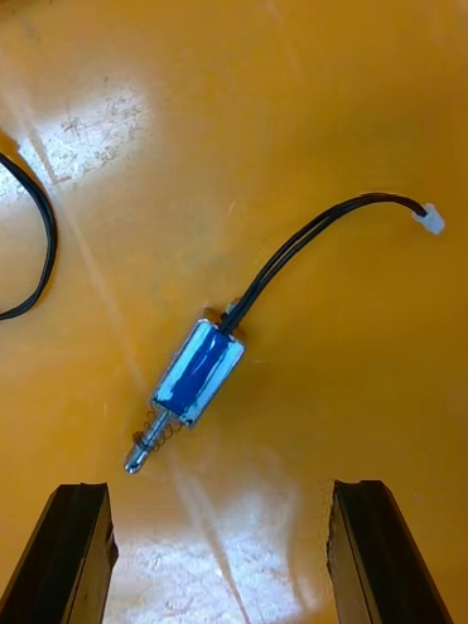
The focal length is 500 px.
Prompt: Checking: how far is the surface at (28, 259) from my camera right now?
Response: 14.5 centimetres

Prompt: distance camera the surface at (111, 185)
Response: 14.0 centimetres

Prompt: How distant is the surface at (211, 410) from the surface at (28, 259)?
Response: 7.2 centimetres

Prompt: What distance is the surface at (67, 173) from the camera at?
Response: 13.9 centimetres

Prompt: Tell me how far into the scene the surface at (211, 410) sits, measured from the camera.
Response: 15.9 centimetres

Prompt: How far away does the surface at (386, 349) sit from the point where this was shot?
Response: 15.5 centimetres

